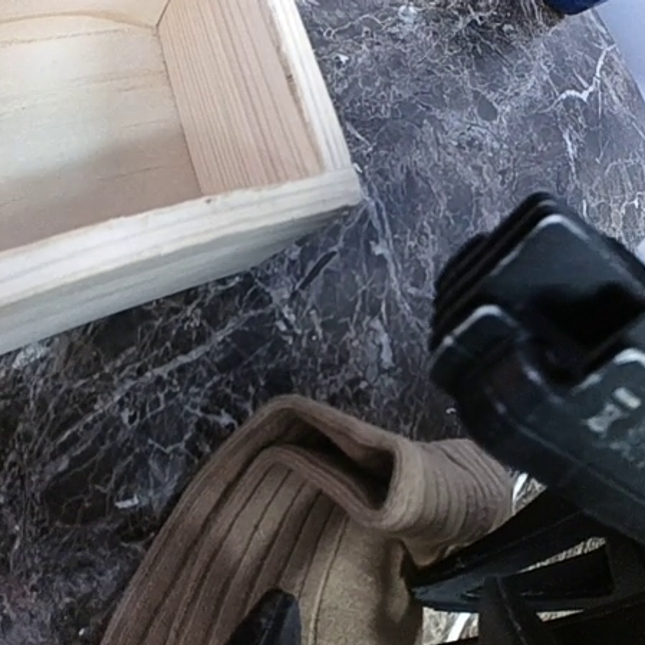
Q: If the photo were rotated 180 degrees, which side would the wooden tray seen at [130, 150] end up on, left or right?
A: right
Q: Suppose a sheet of paper hides the photo's right half. Would most of the wooden tray seen at [130, 150] be hidden?
A: no
